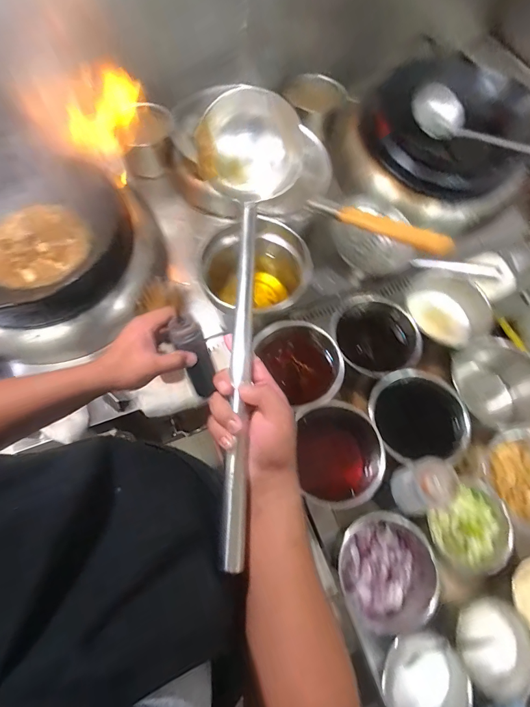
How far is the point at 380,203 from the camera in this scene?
1115mm

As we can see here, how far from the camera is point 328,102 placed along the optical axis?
1.189 m

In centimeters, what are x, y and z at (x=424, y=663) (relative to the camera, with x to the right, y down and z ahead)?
(24.8, 48.1, 57.6)

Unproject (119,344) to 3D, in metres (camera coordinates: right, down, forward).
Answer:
(-0.187, -0.011, 0.475)

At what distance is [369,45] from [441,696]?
1.821 metres

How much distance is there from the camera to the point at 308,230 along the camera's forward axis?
100.1cm

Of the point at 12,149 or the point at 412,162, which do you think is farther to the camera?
the point at 412,162

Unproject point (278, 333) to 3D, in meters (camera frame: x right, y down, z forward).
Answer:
(0.026, -0.041, 0.738)

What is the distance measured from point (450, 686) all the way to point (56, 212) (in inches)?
47.52

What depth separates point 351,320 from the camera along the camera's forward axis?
78.2 centimetres

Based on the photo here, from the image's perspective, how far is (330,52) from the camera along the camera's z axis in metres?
1.329

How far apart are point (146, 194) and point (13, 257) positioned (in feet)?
1.357

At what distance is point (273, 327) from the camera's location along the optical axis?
28.72 inches

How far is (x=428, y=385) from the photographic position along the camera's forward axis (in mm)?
690

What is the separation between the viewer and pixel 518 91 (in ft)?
3.448

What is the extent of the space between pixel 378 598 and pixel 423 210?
3.142 feet

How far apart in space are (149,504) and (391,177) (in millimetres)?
1097

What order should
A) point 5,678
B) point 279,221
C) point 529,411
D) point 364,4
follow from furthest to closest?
point 364,4, point 279,221, point 529,411, point 5,678

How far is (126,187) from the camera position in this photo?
90.2cm

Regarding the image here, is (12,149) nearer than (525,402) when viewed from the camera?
No

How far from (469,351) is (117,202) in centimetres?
86.2

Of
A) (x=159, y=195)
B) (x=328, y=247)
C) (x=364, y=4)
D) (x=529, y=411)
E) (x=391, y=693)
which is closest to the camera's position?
(x=391, y=693)

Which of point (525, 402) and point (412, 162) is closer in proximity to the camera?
point (525, 402)
